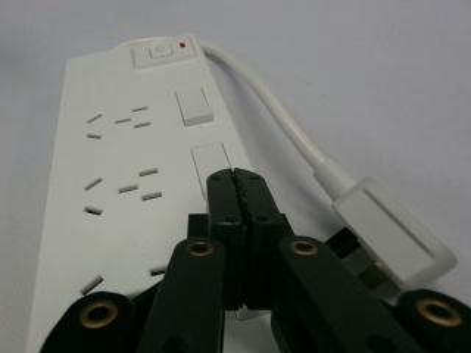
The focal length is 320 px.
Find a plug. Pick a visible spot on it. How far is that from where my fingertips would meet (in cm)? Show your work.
Where the fingertips would meet: pixel (230, 201), depth ≈ 11.2 cm
Plug: pixel (412, 256), depth ≈ 8.9 cm
Forward = object depth − fingertip depth = 8.9 − 11.2 = -2.3 cm
Right of the fingertips ≈ 4.9 cm
Down from the fingertips ≈ 1.4 cm
Total distance = √(forward² + right² + down²) = √((-2.3)² + 4.9² + 1.4²) = 5.6 cm
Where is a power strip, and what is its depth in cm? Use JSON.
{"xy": [147, 137], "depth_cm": 14.3}
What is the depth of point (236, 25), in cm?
25.8
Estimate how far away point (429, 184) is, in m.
0.142
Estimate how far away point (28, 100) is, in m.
0.217
